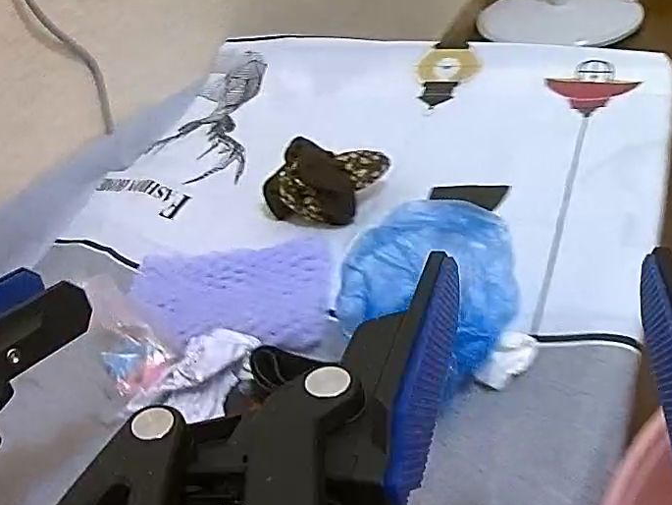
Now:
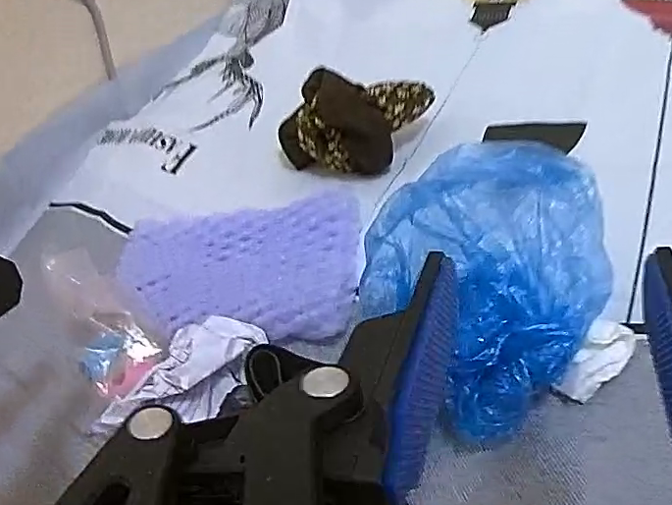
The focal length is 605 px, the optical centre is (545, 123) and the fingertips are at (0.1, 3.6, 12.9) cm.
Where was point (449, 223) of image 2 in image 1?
[402, 257]
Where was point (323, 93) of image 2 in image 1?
[302, 159]
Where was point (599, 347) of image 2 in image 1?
[509, 350]
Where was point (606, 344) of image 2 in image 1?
[514, 348]
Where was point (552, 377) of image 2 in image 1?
[474, 369]
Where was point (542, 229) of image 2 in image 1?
[467, 262]
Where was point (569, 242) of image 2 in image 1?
[487, 272]
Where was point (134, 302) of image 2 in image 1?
[150, 318]
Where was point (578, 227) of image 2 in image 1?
[494, 262]
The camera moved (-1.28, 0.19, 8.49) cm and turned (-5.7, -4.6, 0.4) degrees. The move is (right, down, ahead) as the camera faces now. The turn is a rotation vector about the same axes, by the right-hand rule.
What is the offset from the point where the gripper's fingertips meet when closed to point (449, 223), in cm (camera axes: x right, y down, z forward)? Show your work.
Same point in image 1: (402, 257)
Lens distortion: too large to triangulate
Depth ≈ 20.1 cm
Right of the camera = (x - centre x) · depth / focal length = (449 - 545) · 20.1 / 605 = -3.2 cm
Down from the camera = (y - centre y) · depth / focal length = (223 - 123) · 20.1 / 605 = 3.3 cm
From the fingertips = (right, down, depth) - fingertips = (-3.2, 3.3, 20.1) - (0.1, 3.6, 12.9) = (-3.3, -0.3, 7.2) cm
Between the fingers? no
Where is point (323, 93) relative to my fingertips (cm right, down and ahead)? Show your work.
Same point in image 1: (302, 159)
Lens distortion: too large to triangulate
Depth ≈ 30.6 cm
Right of the camera ≈ -11.8 cm
Down from the camera ≈ -1.6 cm
From the fingertips = (right, down, depth) - fingertips = (-11.8, -1.6, 30.6) - (0.1, 3.6, 12.9) = (-11.9, -5.2, 17.7) cm
Between the fingers? no
